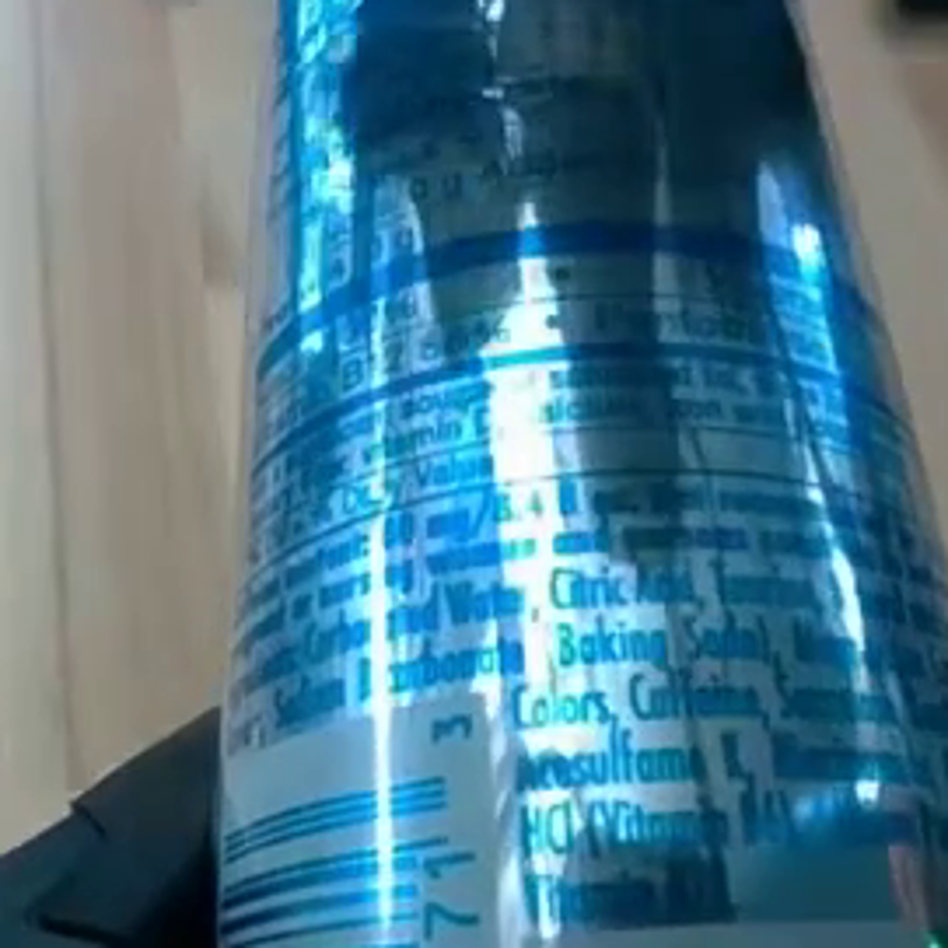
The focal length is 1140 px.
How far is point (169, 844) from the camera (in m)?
0.070
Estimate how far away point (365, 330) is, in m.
0.077
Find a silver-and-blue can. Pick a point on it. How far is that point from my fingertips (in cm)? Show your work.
Where the fingertips would meet: pixel (585, 734), depth ≈ 11.0 cm
Silver-and-blue can: pixel (627, 911), depth ≈ 5.7 cm
Forward = object depth - fingertip depth = 5.7 - 11.0 = -5.3 cm
Right of the fingertips ≈ -0.3 cm
Down from the fingertips ≈ 0.0 cm
Straight-line distance = sqrt(forward^2 + right^2 + down^2) = sqrt((-5.3)^2 + (-0.3)^2 + 0.0^2) = 5.3 cm
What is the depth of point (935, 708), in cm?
6.7
